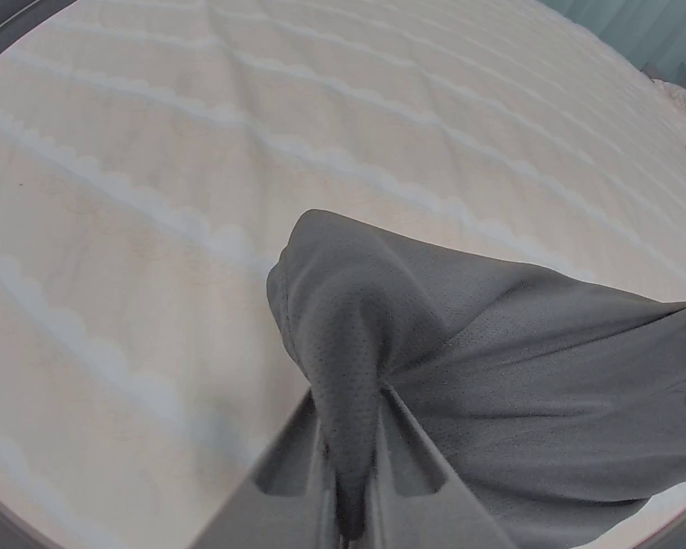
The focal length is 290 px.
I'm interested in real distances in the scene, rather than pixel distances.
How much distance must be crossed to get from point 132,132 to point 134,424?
0.560 ft

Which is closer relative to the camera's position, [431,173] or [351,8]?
[431,173]

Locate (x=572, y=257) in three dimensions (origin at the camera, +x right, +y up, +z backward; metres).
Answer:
(0.167, 0.008, -0.176)

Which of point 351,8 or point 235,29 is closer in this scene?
point 235,29

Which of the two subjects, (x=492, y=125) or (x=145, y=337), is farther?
(x=492, y=125)

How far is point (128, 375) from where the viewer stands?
0.107 m

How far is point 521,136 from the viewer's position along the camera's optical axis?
21.7 centimetres

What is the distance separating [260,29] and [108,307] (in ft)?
0.889

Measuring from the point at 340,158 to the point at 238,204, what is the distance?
6.8 cm

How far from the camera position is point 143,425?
0.332 ft

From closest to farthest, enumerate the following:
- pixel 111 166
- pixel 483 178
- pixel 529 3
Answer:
pixel 111 166 < pixel 483 178 < pixel 529 3

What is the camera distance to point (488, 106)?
0.225 meters

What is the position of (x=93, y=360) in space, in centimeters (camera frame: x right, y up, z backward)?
(-11.1, -4.2, -10.5)

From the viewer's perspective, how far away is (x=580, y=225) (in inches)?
7.48

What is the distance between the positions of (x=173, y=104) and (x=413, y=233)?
7.26 inches

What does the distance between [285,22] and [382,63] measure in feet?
0.379

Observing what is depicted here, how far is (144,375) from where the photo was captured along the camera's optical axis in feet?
0.357

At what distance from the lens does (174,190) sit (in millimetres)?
141

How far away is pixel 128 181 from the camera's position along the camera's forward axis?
0.138 meters

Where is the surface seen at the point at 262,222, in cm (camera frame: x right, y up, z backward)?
(-4.1, 2.6, -14.4)

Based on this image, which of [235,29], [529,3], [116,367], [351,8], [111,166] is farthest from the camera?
[529,3]

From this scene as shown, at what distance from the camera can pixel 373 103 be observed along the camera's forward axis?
0.194 metres
